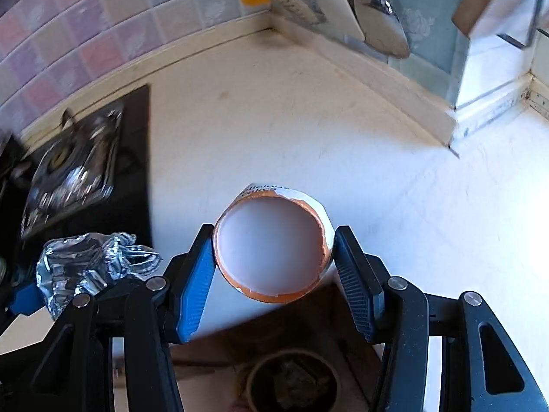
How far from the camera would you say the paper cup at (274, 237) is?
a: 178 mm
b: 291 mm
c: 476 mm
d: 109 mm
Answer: d
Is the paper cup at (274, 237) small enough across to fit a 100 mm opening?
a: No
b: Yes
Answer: b
